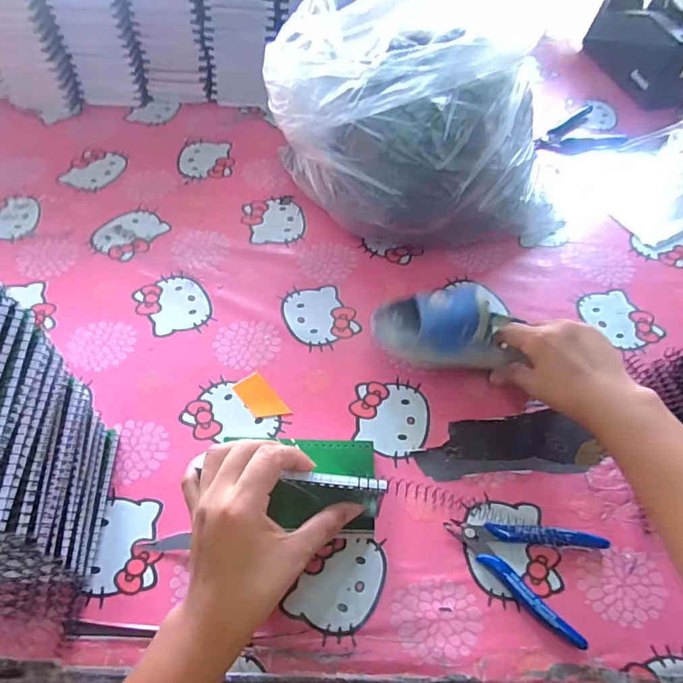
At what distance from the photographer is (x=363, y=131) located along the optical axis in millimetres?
516

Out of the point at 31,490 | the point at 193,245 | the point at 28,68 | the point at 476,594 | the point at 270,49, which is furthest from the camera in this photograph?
the point at 28,68

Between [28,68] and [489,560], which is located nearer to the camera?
[489,560]

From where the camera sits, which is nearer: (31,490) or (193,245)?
(31,490)

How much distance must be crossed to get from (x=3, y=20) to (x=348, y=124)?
0.51 meters

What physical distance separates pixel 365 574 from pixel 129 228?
1.573ft

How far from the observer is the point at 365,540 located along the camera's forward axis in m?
0.39

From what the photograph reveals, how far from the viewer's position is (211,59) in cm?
73.9

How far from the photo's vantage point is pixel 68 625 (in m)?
0.34

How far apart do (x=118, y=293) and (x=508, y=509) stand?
1.491 feet

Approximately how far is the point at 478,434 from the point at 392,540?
13.1cm

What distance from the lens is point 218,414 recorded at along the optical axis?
0.46m

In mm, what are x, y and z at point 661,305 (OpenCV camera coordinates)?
(349, -36, 559)

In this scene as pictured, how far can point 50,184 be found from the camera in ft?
2.19

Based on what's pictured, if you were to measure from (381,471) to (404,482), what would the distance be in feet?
0.07

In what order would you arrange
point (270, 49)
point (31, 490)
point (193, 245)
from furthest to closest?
1. point (193, 245)
2. point (270, 49)
3. point (31, 490)

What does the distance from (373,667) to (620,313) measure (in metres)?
0.44

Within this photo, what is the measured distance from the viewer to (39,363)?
320 millimetres

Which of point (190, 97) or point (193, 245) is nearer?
point (193, 245)

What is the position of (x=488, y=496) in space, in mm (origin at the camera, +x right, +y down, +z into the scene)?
(126, 135, 417)

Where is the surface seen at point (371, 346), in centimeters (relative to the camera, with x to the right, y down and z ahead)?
(3.0, 0.7, 51.3)

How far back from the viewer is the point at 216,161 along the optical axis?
2.295 feet

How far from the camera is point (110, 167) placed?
0.69 meters
